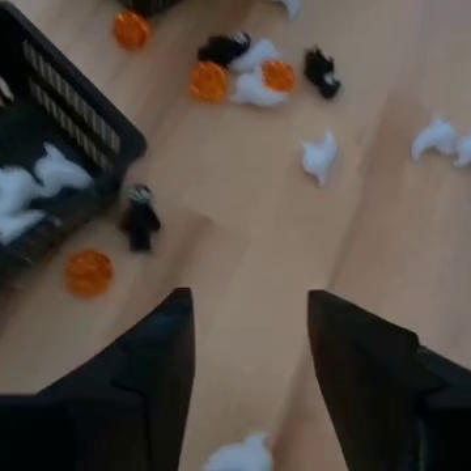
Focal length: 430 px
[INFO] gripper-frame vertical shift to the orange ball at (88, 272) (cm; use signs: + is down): 3.1
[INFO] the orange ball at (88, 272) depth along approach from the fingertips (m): 0.092
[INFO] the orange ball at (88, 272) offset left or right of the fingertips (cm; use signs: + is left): 7.6
